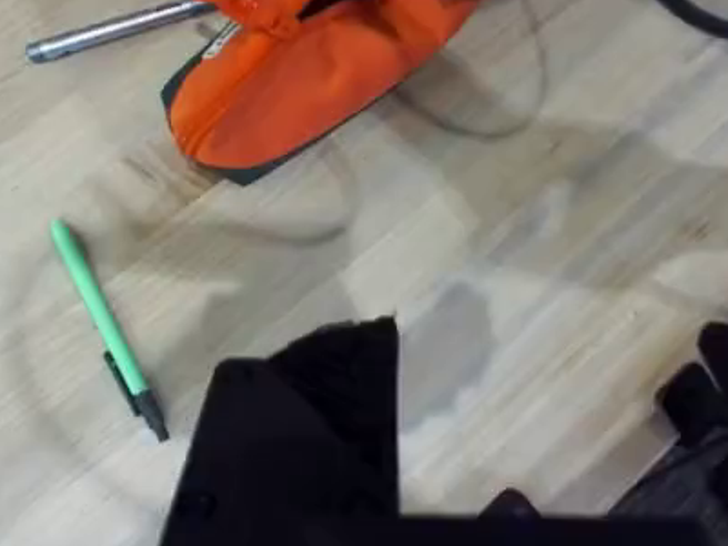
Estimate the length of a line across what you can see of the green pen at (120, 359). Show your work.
Physical size ≈ 14.4 cm
Opposite edges: (53, 223), (160, 440)
Size in pixels = sqrt((160 - 53)^2 + (440 - 223)^2) = 242 px
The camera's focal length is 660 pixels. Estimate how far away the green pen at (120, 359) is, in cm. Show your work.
Depth = focal length * physical size / size in pixels = 660 * 14.4 / 242 = 39.3 cm
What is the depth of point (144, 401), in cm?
39.9
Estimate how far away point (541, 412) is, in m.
0.483
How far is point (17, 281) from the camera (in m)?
0.389
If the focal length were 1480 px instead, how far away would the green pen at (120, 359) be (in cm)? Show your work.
Depth = focal length * physical size / size in pixels = 1480 * 14.4 / 242 = 88.1 cm
